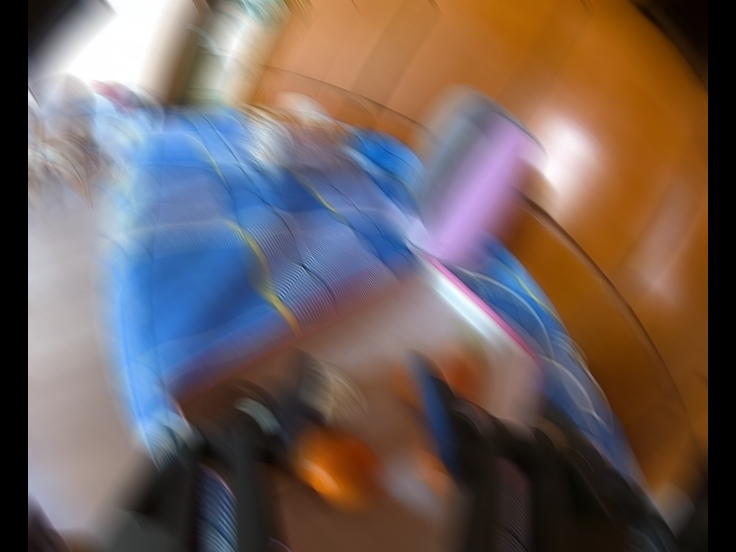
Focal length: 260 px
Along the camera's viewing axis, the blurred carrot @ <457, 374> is 0.16 m out.
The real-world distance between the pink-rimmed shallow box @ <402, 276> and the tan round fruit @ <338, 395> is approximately 0.16 m.
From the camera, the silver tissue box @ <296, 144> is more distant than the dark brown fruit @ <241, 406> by 0.23 m.
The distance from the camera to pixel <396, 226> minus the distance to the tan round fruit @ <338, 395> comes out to 0.24 m.
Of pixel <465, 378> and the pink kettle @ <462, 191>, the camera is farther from the pink kettle @ <462, 191>.
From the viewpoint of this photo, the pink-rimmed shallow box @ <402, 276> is 0.28 m away.
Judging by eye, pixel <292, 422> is 0.07 m from the camera.
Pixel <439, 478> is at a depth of 0.13 m.
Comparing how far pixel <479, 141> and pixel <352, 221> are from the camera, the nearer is pixel <479, 141>.
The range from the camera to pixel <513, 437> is 0.06 m.
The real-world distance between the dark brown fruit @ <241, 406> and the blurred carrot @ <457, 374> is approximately 0.13 m.
